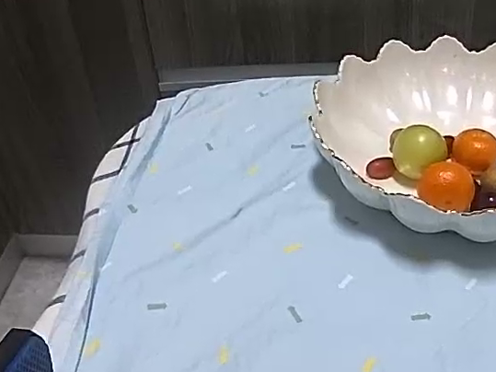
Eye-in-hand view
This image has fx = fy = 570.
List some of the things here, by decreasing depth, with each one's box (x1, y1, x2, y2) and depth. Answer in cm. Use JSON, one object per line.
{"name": "green fruit", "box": [391, 124, 448, 180], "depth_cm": 48.2}
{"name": "orange fruit", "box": [417, 160, 475, 213], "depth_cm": 44.0}

